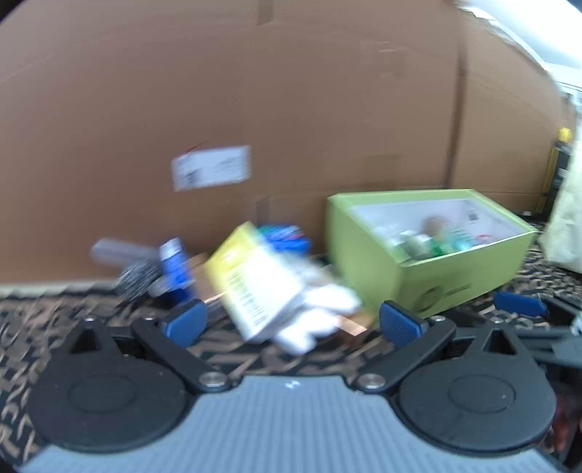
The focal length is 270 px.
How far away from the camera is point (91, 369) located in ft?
0.171

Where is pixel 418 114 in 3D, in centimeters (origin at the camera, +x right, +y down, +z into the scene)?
(18.3, -17.9, 32.9)

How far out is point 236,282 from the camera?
27.7 cm

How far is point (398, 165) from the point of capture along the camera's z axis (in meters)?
0.360

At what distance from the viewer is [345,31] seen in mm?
248

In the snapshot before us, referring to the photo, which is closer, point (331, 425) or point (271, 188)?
point (331, 425)

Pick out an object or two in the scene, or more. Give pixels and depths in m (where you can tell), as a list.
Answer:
- metal scourer (140, 277): 0.291 m
- white label (211, 171): 0.292 m
- pale yellow bag (567, 218)
- white glove (320, 313): 0.248 m
- lime green box (386, 262): 0.230 m
- tall cardboard wall (291, 109): 0.284 m

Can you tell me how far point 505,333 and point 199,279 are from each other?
0.297 meters

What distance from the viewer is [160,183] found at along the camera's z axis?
27.9cm

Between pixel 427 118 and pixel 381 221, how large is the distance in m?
0.176

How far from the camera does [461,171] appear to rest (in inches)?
15.90

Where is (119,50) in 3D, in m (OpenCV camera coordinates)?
(-0.186, -0.203, 0.191)

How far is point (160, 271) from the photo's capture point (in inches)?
12.52

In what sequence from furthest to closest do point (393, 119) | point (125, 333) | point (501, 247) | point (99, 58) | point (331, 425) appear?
point (393, 119) > point (501, 247) > point (99, 58) > point (125, 333) > point (331, 425)

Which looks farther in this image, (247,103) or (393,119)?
(393,119)

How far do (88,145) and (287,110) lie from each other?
23.7 centimetres

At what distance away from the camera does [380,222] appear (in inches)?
14.50

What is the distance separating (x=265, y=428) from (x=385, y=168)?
0.368 m
